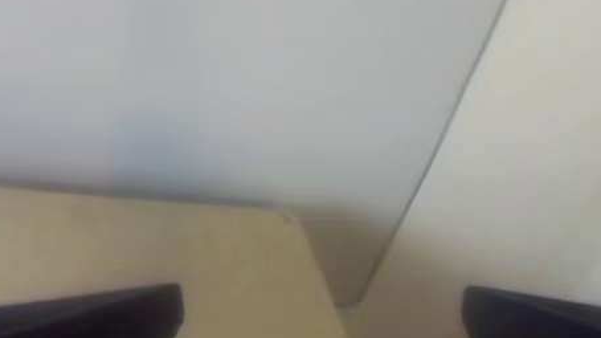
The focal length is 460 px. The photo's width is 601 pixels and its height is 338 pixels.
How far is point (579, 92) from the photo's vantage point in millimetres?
866

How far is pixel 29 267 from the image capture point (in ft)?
1.439

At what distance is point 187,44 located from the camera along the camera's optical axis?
1.980ft

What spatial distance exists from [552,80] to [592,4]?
18.7 cm

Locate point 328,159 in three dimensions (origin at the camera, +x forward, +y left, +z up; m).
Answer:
(0.783, -0.049, 0.016)

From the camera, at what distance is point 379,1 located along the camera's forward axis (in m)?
0.645

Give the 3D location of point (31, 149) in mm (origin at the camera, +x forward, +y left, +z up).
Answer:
(608, 412, 33)

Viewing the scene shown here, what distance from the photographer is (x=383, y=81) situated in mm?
724

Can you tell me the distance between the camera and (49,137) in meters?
0.610

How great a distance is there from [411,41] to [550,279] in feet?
3.471

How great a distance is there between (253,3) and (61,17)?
0.265 m

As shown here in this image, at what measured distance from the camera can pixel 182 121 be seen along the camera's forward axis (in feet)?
2.187

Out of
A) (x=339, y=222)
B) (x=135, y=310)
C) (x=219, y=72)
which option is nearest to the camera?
(x=135, y=310)

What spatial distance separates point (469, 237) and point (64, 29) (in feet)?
3.115

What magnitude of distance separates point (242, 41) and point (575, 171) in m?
0.902

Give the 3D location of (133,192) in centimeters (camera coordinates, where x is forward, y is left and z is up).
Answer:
(70.7, 27.3, -3.7)

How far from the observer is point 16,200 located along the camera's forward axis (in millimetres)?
511

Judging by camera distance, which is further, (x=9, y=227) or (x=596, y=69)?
(x=596, y=69)

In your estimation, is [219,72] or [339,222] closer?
[219,72]

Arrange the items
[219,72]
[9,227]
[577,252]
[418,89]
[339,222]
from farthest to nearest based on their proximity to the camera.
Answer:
[577,252] > [339,222] > [418,89] > [219,72] > [9,227]

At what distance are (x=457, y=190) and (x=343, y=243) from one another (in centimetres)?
26.9

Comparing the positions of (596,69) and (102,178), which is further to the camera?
(596,69)

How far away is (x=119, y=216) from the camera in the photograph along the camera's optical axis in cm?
55.4
